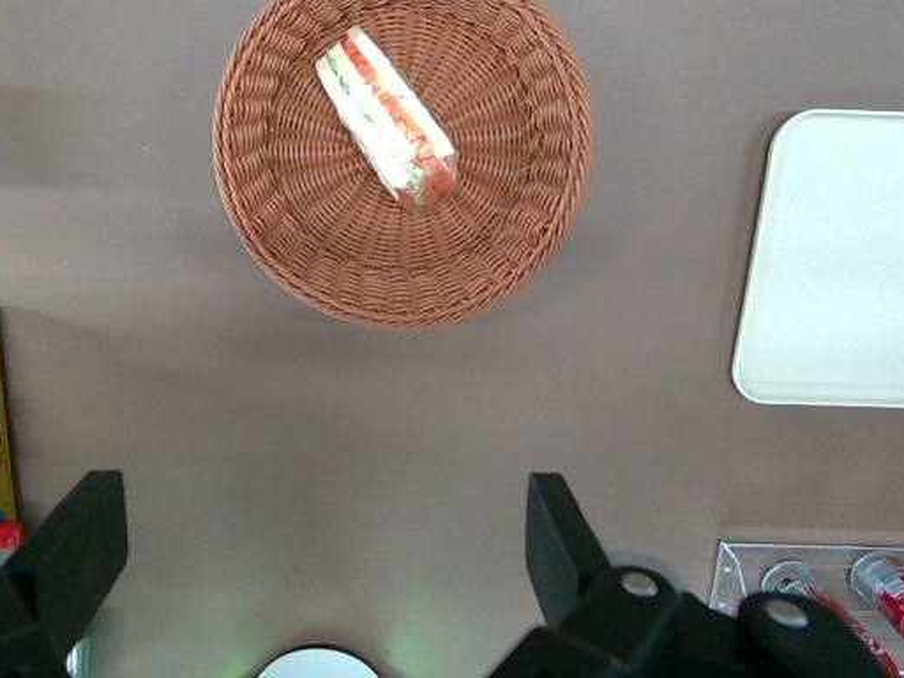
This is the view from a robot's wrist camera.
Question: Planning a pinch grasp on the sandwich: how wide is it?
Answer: Around 5 centimetres, I'd say.

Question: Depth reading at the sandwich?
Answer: The camera is 48 centimetres from the sandwich.

